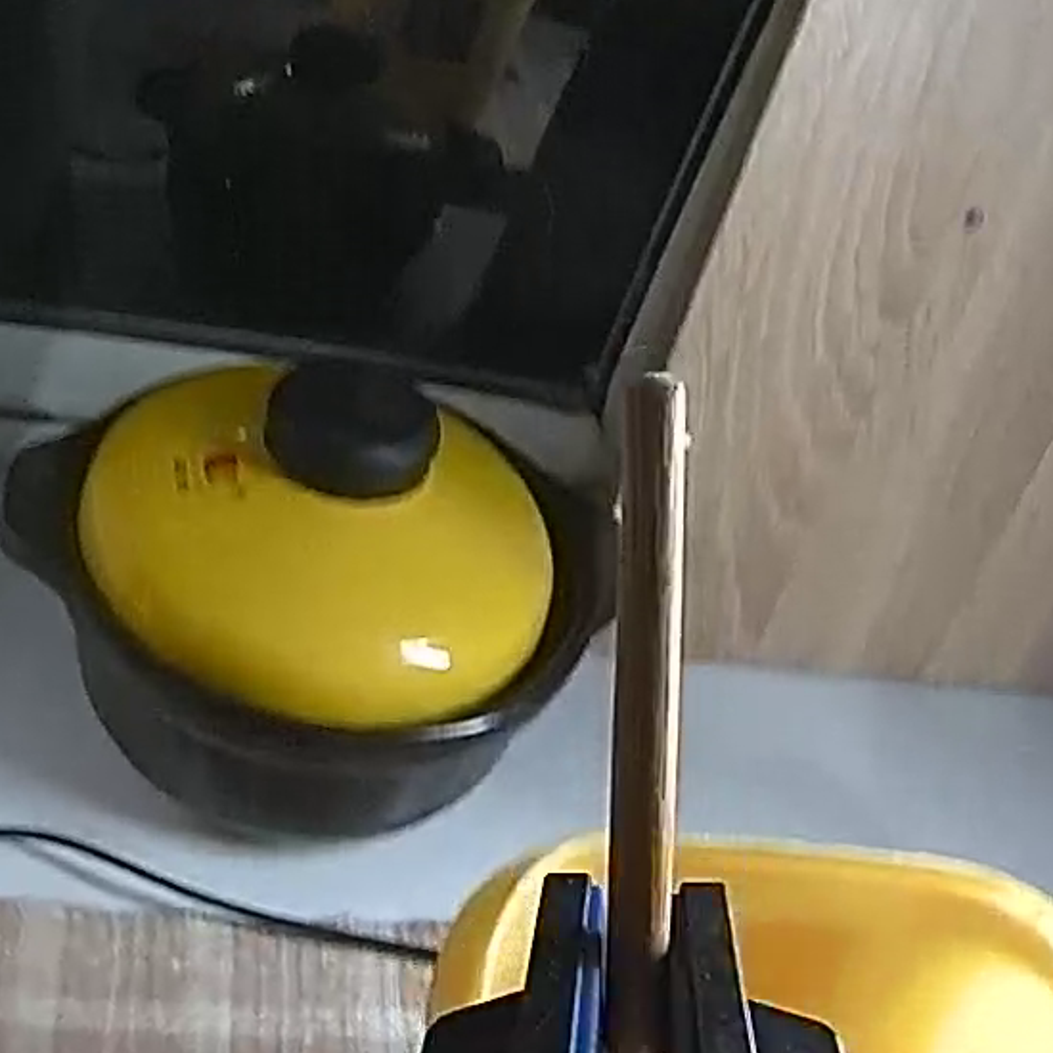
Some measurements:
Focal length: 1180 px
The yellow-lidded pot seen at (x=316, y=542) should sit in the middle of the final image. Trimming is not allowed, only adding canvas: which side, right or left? left
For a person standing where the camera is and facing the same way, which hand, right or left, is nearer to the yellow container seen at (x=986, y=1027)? right
